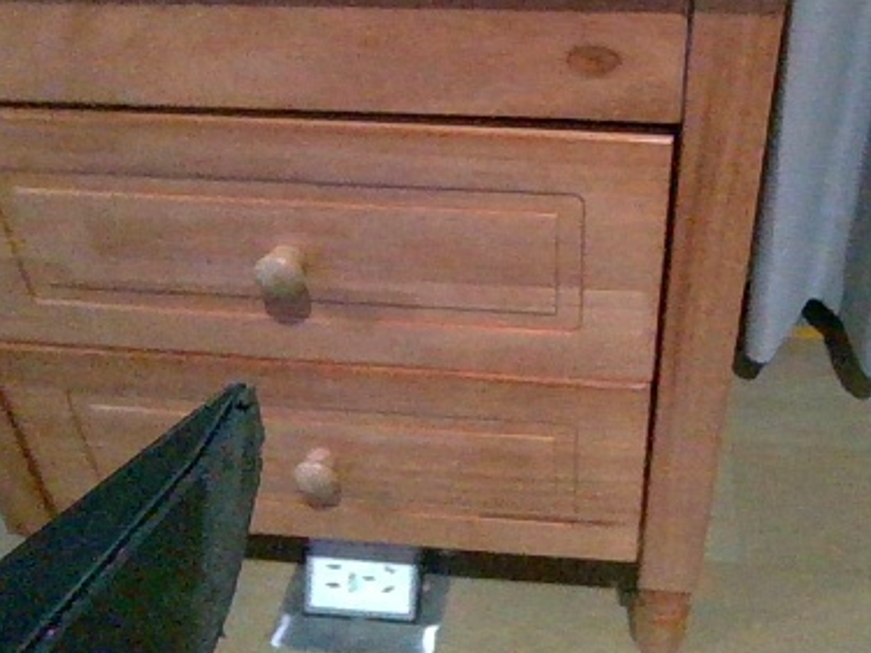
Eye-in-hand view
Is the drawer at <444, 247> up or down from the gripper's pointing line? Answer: down
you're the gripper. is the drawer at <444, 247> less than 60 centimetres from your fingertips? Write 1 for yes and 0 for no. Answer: 1
